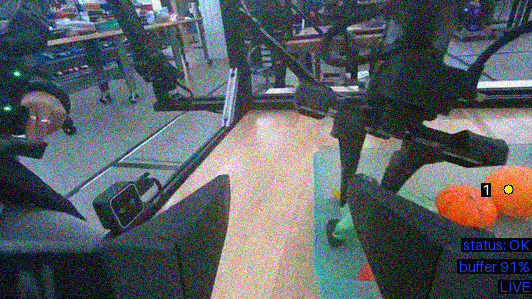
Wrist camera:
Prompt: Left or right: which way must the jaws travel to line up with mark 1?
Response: right

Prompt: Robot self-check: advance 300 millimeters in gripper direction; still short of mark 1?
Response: no

